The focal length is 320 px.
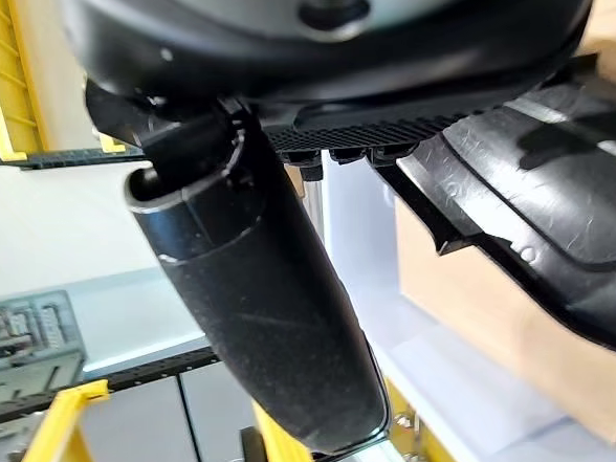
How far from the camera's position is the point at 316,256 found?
7.0cm

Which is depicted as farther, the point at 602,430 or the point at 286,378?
the point at 602,430

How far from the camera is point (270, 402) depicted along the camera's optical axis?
3.08 inches

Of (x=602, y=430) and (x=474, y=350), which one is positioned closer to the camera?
(x=602, y=430)

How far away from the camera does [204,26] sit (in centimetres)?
4.2

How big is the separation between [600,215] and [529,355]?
14.3 centimetres

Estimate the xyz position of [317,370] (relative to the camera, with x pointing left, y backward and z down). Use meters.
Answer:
(-0.002, -0.074, 0.033)

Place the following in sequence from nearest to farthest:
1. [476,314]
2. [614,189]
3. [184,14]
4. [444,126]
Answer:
[184,14] → [444,126] → [614,189] → [476,314]

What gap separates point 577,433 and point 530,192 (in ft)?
0.67

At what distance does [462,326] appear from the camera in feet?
1.10

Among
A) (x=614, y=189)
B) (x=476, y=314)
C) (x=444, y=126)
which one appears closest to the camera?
(x=444, y=126)

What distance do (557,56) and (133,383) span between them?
2.837 feet

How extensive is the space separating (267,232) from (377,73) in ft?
0.11

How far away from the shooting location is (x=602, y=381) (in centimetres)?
20.6

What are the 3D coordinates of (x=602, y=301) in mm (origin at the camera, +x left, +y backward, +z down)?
(-169, -177, 40)

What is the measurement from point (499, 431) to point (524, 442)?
0.74 inches

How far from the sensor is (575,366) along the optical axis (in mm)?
222

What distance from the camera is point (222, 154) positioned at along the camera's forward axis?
55mm

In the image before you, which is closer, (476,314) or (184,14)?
(184,14)

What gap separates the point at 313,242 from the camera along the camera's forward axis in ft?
0.23

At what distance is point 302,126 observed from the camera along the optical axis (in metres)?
0.06

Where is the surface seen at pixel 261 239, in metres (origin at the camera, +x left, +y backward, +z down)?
(0.009, -0.060, 0.002)
